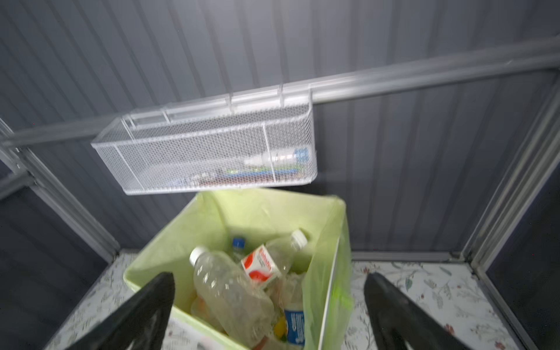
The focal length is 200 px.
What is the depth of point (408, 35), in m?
0.295
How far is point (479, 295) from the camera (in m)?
0.438
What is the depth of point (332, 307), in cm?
21.5
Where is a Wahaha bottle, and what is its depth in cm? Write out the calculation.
Pixel: (240, 305)
Opposite edges: (210, 310), (246, 277)
Size in pixels = sqrt((246 - 210)^2 + (310 - 277)^2) = 49 px
True size ≈ 7.0 cm
Depth = focal length * true size / size in pixels = 200 * 7.0 / 49 = 28.6 cm
